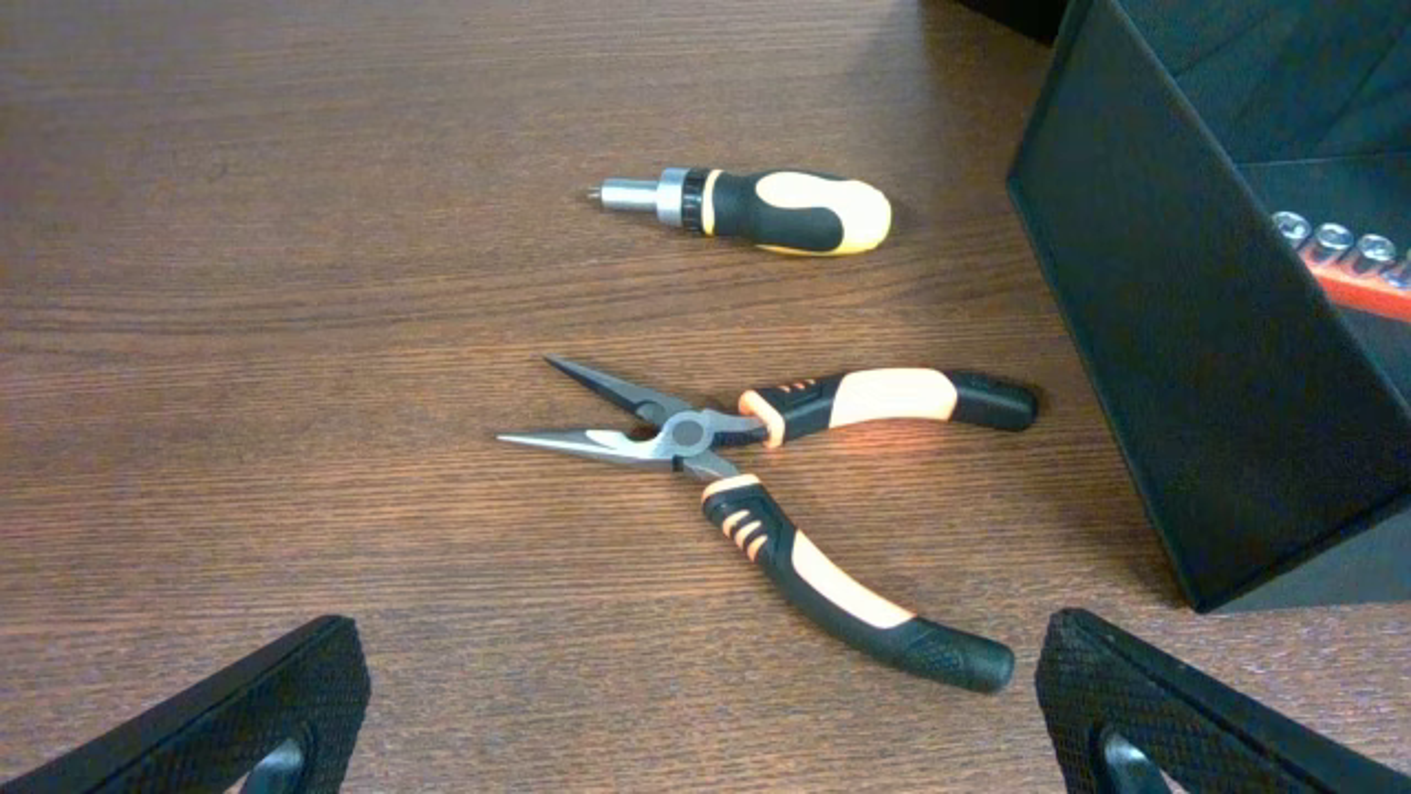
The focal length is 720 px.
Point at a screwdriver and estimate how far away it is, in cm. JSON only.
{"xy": [805, 212], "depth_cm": 25.1}
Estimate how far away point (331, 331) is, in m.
0.262
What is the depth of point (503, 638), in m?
0.199
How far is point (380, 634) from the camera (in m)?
0.201
